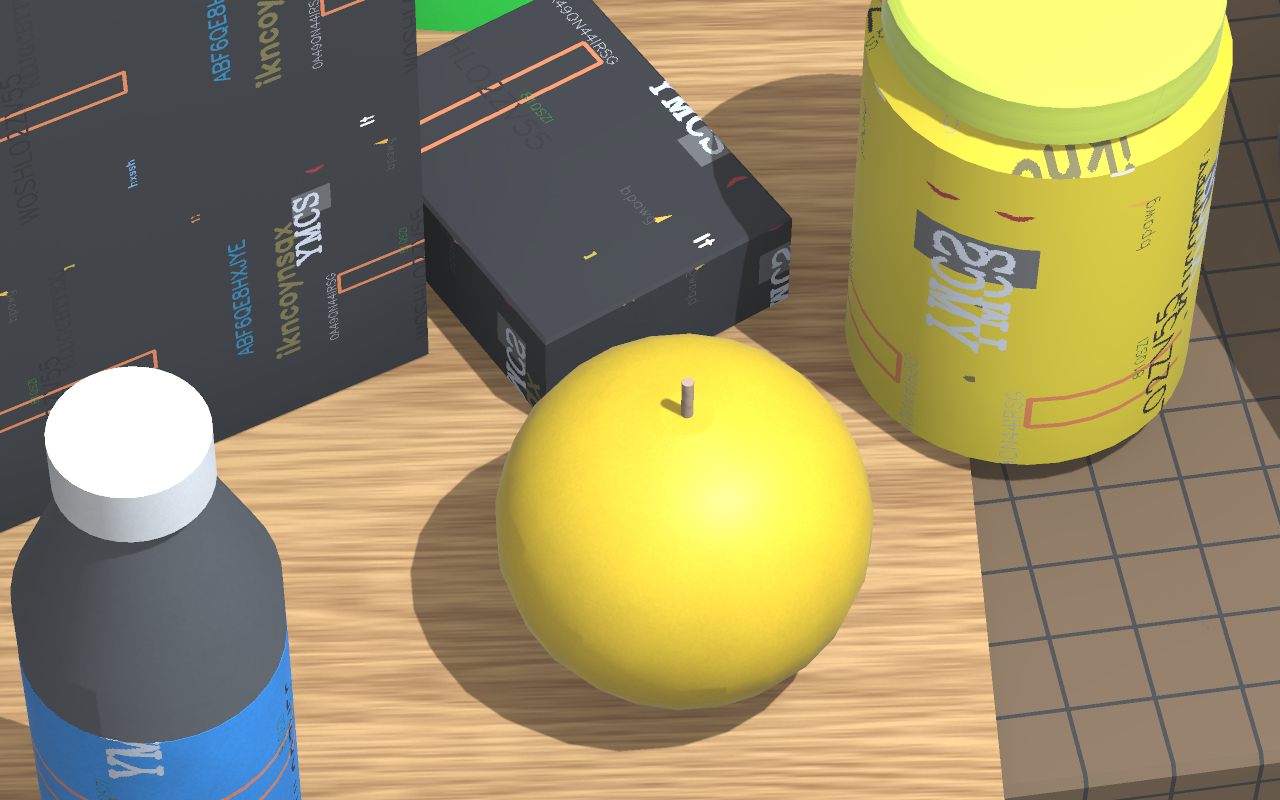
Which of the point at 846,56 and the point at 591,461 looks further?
the point at 846,56

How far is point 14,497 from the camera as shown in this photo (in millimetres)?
1025

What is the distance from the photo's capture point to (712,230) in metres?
1.050

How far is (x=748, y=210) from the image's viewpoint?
3.459ft

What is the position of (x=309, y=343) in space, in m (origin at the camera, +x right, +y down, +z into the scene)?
(-0.072, -0.012, 1.039)

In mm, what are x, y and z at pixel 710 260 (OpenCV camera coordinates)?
(15, -30, 1046)

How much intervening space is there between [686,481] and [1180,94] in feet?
0.416

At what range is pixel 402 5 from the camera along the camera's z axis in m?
0.974

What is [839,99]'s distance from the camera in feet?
3.653

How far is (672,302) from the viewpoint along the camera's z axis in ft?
3.440

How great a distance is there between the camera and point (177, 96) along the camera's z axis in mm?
959

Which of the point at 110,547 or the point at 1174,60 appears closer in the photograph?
the point at 110,547

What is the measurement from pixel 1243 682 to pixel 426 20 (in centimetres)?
25.6

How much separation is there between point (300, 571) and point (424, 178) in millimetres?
95

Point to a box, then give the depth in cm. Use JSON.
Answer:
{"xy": [582, 197], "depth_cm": 105.6}

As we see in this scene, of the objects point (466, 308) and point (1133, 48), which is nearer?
point (1133, 48)

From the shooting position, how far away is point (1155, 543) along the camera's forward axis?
3.404 ft

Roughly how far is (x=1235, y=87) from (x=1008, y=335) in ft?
0.471
